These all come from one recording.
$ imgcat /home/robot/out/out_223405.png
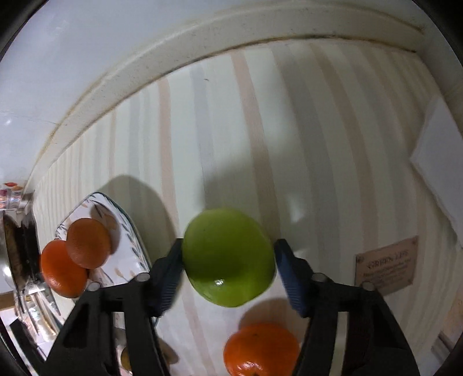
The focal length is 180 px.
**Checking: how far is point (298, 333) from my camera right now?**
11.7 cm

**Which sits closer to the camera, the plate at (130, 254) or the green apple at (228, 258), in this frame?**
the green apple

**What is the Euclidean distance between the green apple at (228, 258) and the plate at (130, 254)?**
12.4 cm

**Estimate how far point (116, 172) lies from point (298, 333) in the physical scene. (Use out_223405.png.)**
25.0 cm

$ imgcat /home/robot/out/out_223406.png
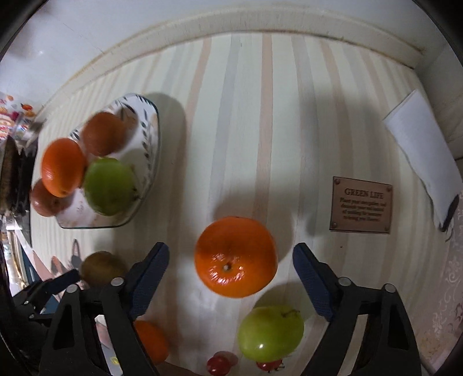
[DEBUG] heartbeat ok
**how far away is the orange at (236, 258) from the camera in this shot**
10.9 cm

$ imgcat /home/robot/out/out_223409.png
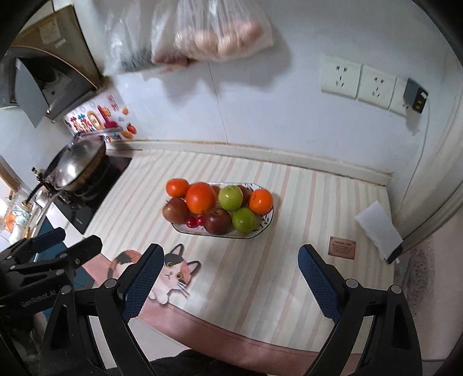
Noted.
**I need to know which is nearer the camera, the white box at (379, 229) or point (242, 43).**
point (242, 43)

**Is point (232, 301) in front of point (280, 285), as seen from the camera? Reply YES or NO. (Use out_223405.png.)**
YES

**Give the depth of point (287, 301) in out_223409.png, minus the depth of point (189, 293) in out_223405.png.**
17.3 cm

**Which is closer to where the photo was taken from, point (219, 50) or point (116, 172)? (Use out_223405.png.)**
point (219, 50)

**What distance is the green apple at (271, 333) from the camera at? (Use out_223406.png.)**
10.1 cm

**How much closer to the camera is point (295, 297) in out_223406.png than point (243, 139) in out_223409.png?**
39.6 cm

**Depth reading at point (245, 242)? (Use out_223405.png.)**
9.2 cm

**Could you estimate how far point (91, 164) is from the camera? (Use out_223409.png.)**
52.2 cm

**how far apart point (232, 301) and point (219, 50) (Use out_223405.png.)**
21.7 cm

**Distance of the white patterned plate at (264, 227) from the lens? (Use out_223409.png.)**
40.0 cm

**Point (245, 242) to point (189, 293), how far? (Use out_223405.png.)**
9.6 cm

